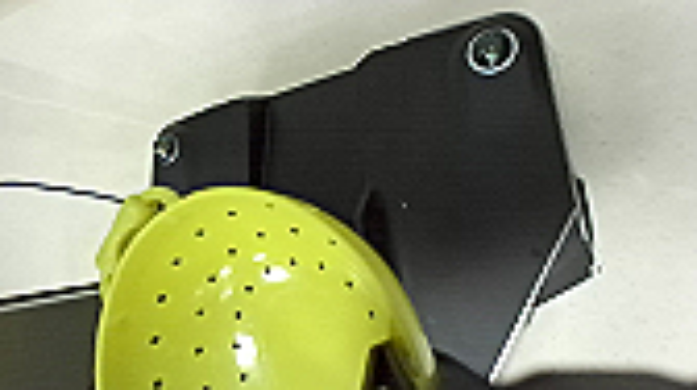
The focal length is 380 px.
Q: distance between the spot at (x=524, y=238) and the spot at (x=491, y=317)?
(a) 8.7 centimeters
(b) 4.7 centimeters
(c) 29.7 centimeters
(d) 16.1 centimeters
Answer:
a
What's the as-the-crow-flies distance from the spot at (x=387, y=296) to the spot at (x=487, y=296)?
(a) 28.2 centimeters
(b) 15.3 centimeters
Answer:
a
please estimate depth for the spot at (x=487, y=296)
(a) 38.7 centimeters
(b) 84.2 centimeters
Answer:
a
i need the depth for the spot at (x=524, y=238)
(a) 64.3 centimeters
(b) 38.3 centimeters
Answer:
b
Say which is nearer to the lens: the spot at (x=280, y=296) or the spot at (x=230, y=60).
(a) the spot at (x=280, y=296)
(b) the spot at (x=230, y=60)
Answer:
a
Distance of the spot at (x=387, y=296) from the lens?
(a) 14.4 centimeters
(b) 28.1 centimeters
(c) 7.4 centimeters
Answer:
a
Distance from the spot at (x=230, y=60) to the spot at (x=296, y=138)?
(a) 82.7 centimeters
(b) 22.6 centimeters
(c) 43.2 centimeters
(d) 11.8 centimeters
Answer:
c
quick q: the spot at (x=491, y=317) farther from cam than the spot at (x=296, y=138)?
(a) Yes
(b) No
Answer:
b
